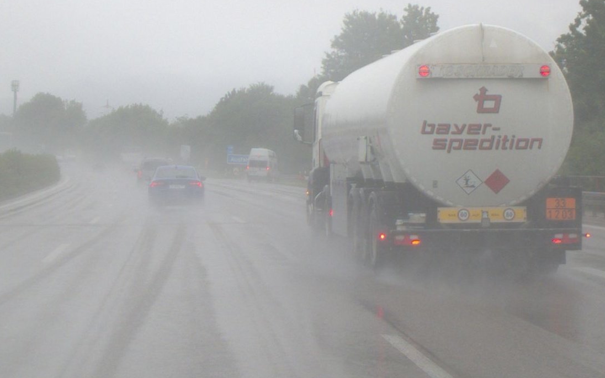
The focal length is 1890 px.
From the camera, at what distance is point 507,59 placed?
916 inches

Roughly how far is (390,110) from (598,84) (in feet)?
8.38

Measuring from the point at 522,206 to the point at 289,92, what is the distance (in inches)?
125

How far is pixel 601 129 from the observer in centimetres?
2331

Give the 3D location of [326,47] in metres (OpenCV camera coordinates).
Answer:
(0.29, -1.73, 23.33)

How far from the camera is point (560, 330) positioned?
2327cm

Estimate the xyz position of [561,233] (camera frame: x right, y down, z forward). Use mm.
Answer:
(3170, 537, 23366)

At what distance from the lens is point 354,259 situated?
23.2m

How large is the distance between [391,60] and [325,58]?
803mm

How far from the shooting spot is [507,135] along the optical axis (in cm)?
2325

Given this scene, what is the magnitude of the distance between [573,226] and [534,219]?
50 cm

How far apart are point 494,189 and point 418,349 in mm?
2163

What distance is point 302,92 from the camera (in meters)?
23.3

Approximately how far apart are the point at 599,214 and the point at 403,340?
9.33 feet

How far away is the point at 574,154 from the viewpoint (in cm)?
2330

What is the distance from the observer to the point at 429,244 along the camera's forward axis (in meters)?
23.0

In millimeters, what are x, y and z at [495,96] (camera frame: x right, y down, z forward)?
(2354, -1120, 23233)

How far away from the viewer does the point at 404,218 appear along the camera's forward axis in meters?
23.3
